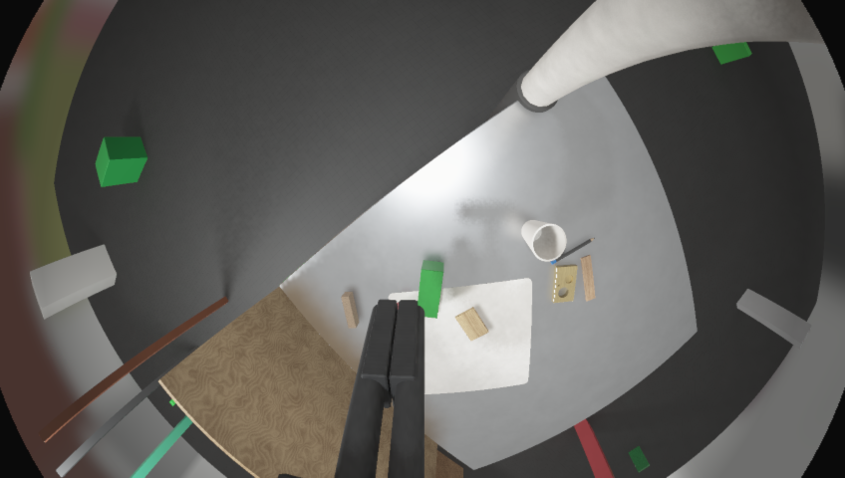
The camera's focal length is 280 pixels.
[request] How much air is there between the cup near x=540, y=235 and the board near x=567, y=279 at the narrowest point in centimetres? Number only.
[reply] 7
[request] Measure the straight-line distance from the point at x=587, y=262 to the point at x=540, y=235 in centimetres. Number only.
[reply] 14
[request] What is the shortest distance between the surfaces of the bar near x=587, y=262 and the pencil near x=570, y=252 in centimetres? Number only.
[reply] 2
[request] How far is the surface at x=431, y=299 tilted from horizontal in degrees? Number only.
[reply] 0
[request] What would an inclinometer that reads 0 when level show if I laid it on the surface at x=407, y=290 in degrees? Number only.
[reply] 1
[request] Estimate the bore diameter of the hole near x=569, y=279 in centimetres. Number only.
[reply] 2
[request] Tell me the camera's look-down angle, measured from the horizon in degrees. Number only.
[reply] 76
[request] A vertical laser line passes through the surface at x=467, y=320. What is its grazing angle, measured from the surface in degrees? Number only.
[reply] 90
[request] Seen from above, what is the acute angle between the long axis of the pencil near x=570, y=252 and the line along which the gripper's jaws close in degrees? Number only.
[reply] 30
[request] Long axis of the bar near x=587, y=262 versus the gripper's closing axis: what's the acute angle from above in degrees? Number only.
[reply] 71
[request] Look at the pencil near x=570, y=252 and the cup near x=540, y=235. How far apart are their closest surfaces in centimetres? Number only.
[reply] 6
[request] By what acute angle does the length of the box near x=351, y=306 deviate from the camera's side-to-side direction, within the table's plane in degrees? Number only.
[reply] 83
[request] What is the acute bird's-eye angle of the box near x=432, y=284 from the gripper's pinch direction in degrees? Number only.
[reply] 85
